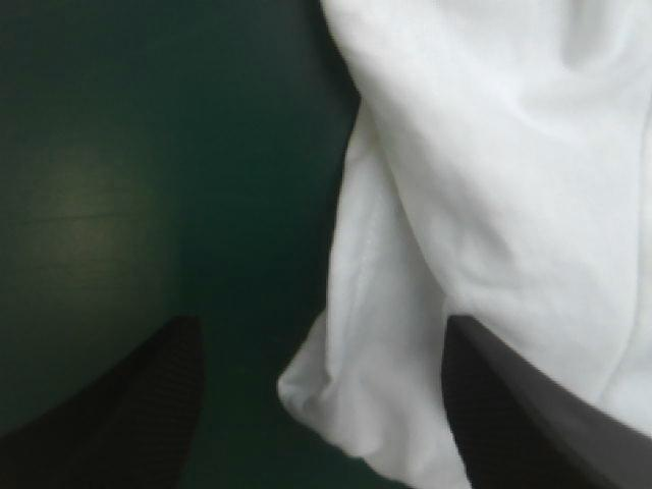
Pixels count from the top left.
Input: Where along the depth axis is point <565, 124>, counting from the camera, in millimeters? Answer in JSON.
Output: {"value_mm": 136}
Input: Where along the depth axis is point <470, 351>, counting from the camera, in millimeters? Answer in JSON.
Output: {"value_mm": 101}
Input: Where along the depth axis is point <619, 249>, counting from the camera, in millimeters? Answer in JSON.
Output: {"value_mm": 139}
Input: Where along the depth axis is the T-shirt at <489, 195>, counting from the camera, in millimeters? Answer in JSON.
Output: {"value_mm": 127}
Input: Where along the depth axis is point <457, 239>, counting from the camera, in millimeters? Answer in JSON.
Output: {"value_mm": 132}
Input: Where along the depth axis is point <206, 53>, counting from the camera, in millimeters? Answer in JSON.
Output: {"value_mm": 138}
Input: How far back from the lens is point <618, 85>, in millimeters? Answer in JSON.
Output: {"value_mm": 135}
